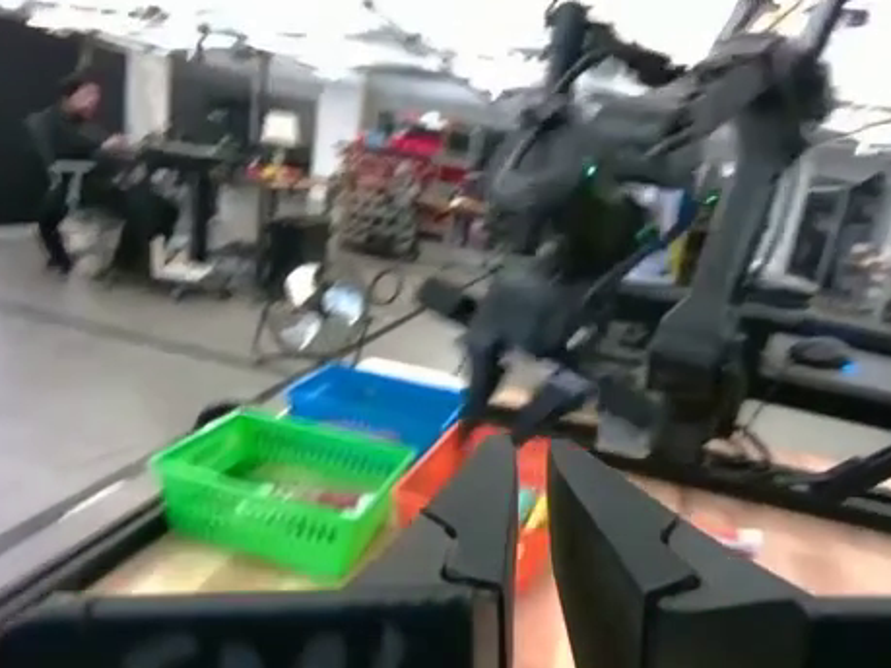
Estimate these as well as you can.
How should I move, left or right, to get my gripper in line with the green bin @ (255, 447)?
left
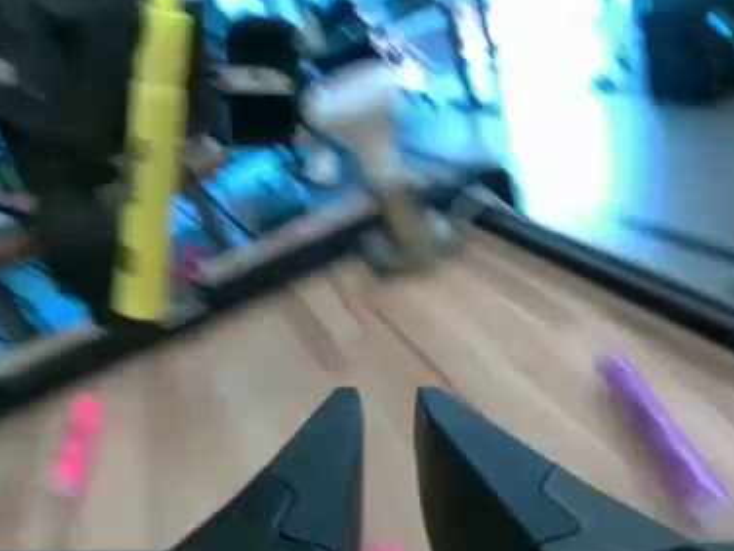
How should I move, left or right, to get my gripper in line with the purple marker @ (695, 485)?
right
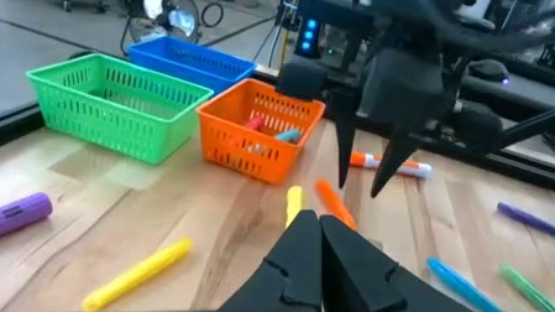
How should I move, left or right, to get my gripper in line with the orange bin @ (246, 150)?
left
